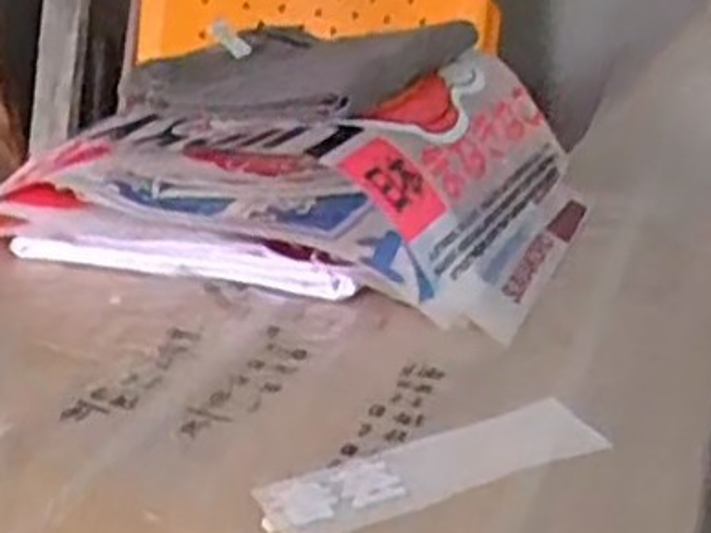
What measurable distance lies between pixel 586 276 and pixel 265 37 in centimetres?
31.9

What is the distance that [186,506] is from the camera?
1.788 ft

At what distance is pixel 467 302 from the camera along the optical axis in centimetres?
69.2

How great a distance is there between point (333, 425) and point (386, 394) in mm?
43

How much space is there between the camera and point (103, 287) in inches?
30.55

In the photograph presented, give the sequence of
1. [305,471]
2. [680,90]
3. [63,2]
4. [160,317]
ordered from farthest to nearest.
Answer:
[63,2]
[680,90]
[160,317]
[305,471]

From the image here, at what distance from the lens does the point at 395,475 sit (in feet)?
1.854

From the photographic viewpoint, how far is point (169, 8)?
1567 mm

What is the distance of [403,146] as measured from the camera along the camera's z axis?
73.0cm

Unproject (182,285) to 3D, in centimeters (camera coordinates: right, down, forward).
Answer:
(-11.4, 1.3, 76.4)

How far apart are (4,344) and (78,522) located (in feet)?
0.603

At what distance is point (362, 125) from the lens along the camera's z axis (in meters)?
0.728

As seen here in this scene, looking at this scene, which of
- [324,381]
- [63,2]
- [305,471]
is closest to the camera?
[305,471]

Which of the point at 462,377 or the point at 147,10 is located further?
the point at 147,10

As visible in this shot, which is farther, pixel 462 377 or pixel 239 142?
pixel 239 142

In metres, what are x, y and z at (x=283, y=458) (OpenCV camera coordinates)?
(-0.036, 0.096, 0.576)

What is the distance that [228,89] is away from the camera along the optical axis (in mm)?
800

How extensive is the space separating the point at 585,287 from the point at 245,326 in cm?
22.7

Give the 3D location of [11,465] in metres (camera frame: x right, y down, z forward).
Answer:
(-0.169, 0.098, 0.576)

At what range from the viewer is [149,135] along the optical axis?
0.764 meters

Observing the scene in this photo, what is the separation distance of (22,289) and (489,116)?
346 mm

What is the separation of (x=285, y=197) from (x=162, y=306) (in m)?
0.105

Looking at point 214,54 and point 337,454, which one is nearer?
point 337,454
